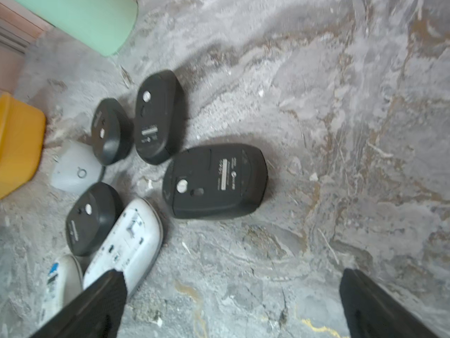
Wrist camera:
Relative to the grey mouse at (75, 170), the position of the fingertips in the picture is lower.
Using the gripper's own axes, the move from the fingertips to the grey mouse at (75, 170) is 20.6 cm to the left, 7.2 cm down and 19.3 cm forward.
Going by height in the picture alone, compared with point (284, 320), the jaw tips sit higher.
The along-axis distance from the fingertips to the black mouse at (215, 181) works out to 9.2 cm.
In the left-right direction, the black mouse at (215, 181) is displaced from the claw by 1.6 cm to the left.
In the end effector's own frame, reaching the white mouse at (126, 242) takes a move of 10.6 cm to the left, 9.0 cm down and 10.2 cm forward.
